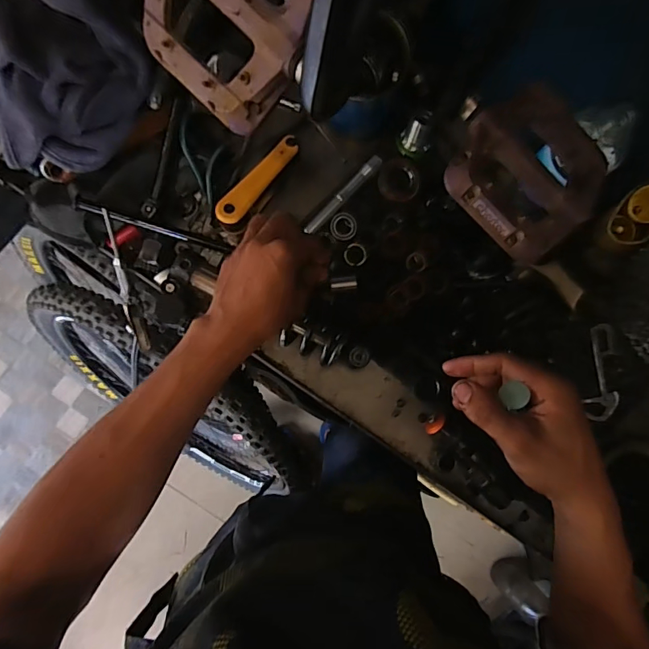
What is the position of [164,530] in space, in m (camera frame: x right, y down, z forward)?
(-0.452, 0.604, 1.317)

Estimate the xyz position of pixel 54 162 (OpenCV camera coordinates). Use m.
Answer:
(-0.263, -0.158, 0.506)

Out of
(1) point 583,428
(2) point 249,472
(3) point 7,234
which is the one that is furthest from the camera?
(2) point 249,472

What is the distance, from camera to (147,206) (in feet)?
1.743

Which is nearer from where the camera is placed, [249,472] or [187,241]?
[187,241]

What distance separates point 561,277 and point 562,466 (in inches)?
11.51

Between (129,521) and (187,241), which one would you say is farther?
(187,241)

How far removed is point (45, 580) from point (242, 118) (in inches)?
12.16

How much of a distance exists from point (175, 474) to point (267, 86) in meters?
1.315

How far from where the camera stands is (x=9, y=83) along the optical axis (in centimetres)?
46.8

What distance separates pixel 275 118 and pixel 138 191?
0.605ft

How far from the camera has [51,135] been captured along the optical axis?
1.609 feet

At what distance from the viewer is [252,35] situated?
0.782ft

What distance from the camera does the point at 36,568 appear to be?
0.300m

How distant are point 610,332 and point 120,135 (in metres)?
0.607

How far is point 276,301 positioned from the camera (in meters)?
0.410

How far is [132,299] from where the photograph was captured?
568 millimetres

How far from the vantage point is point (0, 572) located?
11.64 inches

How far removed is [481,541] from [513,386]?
123.2 centimetres

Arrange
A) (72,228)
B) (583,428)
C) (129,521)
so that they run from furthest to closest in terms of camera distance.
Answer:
(72,228), (129,521), (583,428)

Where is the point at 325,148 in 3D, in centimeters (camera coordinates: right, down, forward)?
(0.7, -21.5, 58.2)

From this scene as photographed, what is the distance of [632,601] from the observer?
290 mm

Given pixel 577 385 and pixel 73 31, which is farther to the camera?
pixel 577 385
